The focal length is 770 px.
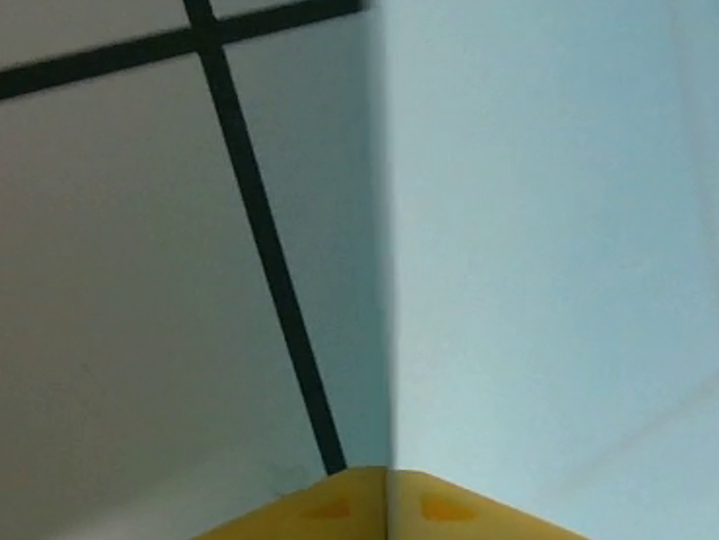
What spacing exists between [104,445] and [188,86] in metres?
0.05

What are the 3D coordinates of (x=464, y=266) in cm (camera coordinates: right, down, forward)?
(1.9, -0.1, 13.8)

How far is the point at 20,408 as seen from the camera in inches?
4.07

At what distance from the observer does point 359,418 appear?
0.427 ft

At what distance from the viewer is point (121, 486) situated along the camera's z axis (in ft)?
0.37

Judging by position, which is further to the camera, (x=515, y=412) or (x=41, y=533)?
(x=515, y=412)

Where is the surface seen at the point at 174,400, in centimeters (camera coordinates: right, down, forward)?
(-2.7, 1.9, 11.4)

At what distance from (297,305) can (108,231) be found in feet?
0.10

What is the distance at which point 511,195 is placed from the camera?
14.1cm

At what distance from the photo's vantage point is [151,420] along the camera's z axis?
113 millimetres

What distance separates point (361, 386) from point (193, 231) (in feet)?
0.13

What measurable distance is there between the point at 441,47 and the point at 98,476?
8.6 cm

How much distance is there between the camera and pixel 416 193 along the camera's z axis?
0.429ft

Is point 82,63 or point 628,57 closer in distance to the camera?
point 82,63

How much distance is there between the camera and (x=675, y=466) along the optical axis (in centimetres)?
17.4

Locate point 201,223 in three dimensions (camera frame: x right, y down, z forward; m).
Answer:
(-0.023, -0.007, 0.113)

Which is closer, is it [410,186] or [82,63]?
[82,63]

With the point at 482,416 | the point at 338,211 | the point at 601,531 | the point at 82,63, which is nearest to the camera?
the point at 82,63

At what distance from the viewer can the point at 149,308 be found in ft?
0.36

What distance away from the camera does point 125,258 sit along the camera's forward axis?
0.354 ft

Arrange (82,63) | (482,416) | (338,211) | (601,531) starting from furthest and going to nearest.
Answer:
1. (601,531)
2. (482,416)
3. (338,211)
4. (82,63)
